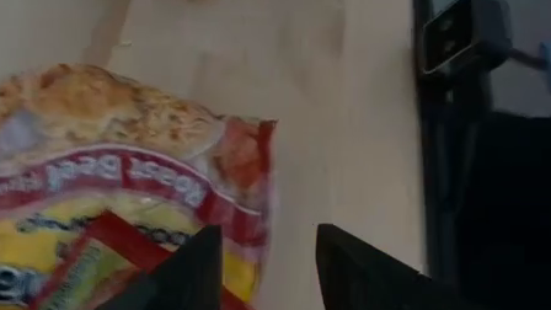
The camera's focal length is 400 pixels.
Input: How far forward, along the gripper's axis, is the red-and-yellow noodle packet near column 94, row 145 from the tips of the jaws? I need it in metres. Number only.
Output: 0.045
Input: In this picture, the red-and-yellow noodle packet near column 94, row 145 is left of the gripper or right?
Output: left
